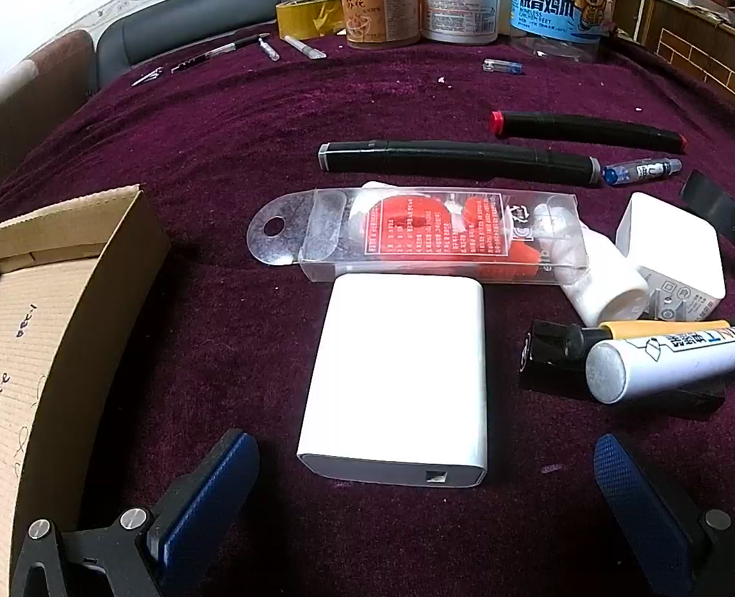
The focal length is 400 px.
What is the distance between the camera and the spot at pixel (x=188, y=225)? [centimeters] ~18.6 centimeters
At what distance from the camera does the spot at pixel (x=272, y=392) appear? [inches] ~4.8 inches
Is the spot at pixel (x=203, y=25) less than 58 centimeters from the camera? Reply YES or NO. NO
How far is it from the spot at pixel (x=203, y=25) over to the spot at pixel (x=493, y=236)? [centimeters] ~146.6 centimeters
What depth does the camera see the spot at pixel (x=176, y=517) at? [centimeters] ~6.9 centimeters
